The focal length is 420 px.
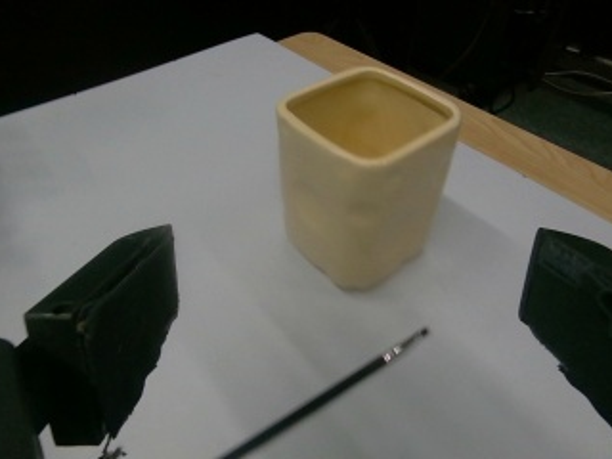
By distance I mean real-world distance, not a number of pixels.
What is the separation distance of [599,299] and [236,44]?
55.5 centimetres

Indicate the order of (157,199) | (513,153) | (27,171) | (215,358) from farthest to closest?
(513,153) > (27,171) > (157,199) > (215,358)

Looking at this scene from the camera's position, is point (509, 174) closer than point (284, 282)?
No

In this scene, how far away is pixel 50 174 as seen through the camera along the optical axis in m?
0.367

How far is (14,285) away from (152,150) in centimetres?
16.5

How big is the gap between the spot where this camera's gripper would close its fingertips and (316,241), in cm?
15.2

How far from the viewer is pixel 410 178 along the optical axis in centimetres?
21.8

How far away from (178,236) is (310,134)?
15.3 centimetres

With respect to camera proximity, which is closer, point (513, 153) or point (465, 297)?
point (465, 297)

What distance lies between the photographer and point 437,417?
223 millimetres

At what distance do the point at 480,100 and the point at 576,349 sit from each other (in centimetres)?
169.7

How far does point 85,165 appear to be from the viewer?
14.77 inches

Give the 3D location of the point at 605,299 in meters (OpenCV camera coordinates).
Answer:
(0.051, 0.012, 0.070)

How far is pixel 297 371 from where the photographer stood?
24.1cm

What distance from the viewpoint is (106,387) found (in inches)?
2.56

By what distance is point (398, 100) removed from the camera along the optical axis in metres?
0.258

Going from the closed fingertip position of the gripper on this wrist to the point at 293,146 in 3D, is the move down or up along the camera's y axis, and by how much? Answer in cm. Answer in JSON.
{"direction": "up", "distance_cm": 5.2}

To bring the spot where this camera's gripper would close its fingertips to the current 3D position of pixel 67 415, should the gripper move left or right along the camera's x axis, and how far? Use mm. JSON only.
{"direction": "left", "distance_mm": 46}

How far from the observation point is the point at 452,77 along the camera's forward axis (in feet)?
5.179

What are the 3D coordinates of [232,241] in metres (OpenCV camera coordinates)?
(-0.055, 0.009, 0.311)

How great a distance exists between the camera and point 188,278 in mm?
289

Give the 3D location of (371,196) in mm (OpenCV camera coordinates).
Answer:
(33, -17, 210)

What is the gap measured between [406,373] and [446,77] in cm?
158.6

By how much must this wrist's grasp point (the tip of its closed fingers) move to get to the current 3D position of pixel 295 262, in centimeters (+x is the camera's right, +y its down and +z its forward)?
(-1.7, 1.7, 18.4)

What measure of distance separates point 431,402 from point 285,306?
0.103m

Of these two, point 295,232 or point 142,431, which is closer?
point 142,431

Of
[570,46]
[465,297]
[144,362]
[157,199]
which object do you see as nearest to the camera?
[144,362]
